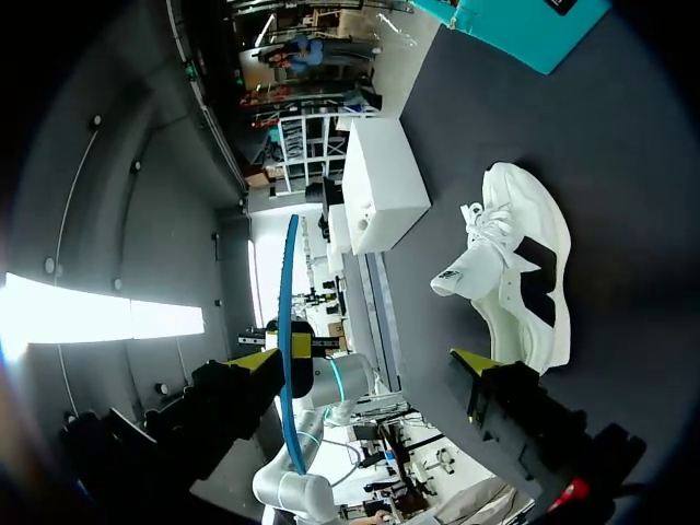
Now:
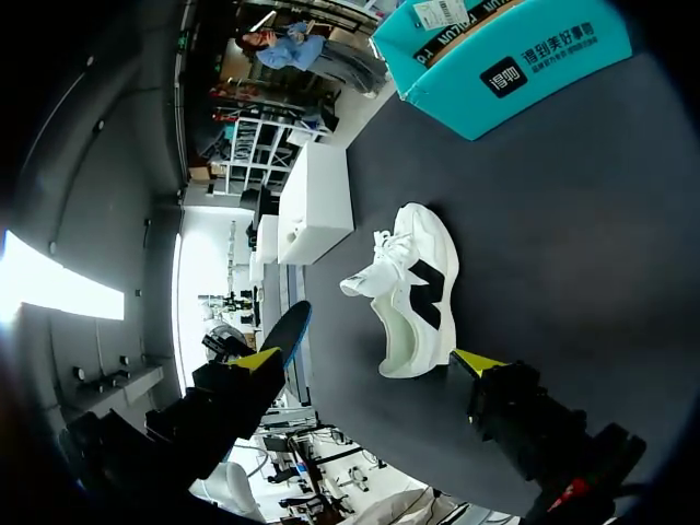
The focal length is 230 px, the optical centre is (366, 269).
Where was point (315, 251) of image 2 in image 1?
[392, 235]
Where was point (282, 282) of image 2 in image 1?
[363, 271]
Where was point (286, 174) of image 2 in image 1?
[344, 161]
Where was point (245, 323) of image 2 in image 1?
[331, 313]
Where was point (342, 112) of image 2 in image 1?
[383, 88]
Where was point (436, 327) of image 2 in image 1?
[552, 323]
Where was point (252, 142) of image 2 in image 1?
[301, 139]
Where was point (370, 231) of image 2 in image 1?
[453, 205]
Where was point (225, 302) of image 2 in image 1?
[306, 299]
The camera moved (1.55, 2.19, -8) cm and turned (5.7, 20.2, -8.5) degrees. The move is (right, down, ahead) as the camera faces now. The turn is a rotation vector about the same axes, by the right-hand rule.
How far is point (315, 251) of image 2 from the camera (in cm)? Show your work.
In image 1: (392, 235)
Lens distortion: small
With the camera's turn undone = (392, 235) rotated by (-5.7, -20.2, 8.5) degrees = (313, 256)
Shift in y = 256 - 251 = 5 px, too small to triangulate
Estimated depth ≈ 76.1 cm
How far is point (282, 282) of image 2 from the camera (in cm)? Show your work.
In image 1: (363, 271)
Lens distortion: small
With the camera's turn undone = (363, 271) rotated by (-5.7, -20.2, 8.5) degrees = (276, 288)
Shift in x = 276 - 282 = -6 px, too small to triangulate
Estimated depth ≈ 144.4 cm
